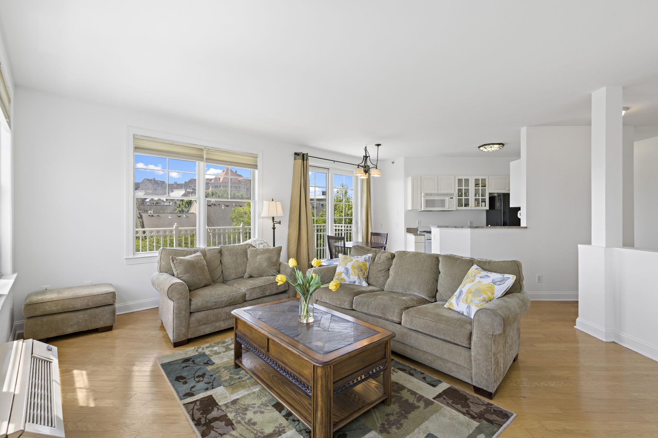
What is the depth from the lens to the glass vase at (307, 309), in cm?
229.9
